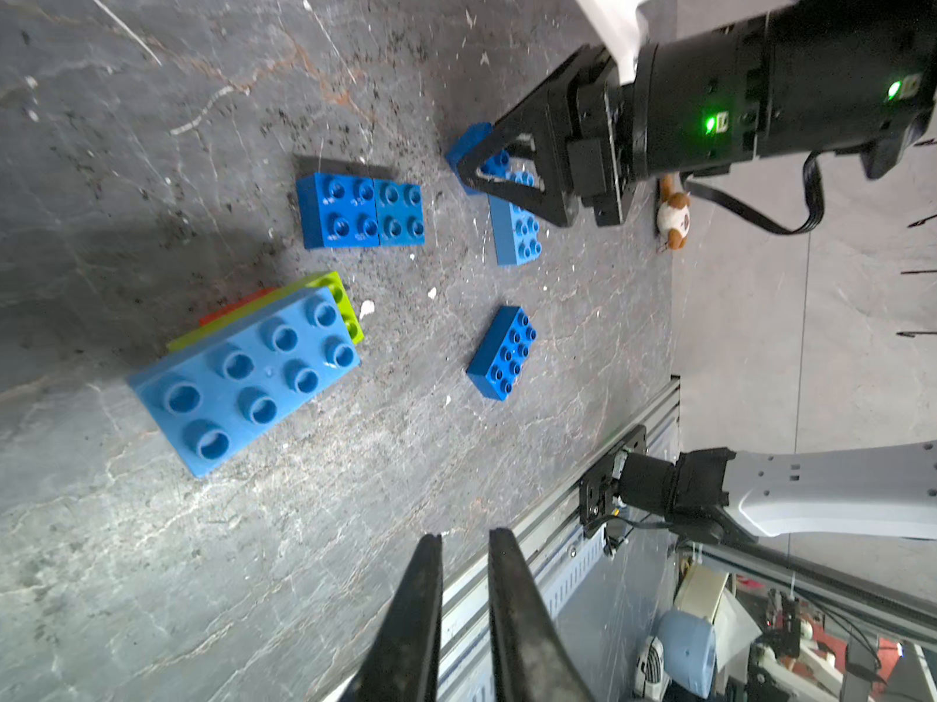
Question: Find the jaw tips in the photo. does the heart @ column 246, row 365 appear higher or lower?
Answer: Higher.

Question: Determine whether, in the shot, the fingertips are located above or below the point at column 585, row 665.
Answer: Above.

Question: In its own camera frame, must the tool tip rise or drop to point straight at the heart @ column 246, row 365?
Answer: Up.

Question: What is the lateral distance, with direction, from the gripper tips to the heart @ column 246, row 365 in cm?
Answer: 6.9 cm left.

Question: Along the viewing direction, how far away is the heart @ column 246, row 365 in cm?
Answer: Around 12.4 cm.

